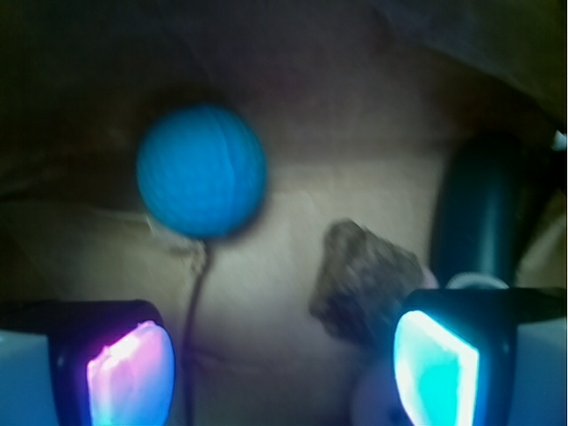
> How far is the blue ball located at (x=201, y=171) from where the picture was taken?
8.4 cm.
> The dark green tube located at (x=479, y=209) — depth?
Close to 9.4 cm.
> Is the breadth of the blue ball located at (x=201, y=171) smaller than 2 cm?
no
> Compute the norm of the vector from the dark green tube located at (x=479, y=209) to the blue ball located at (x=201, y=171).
~9.1 cm
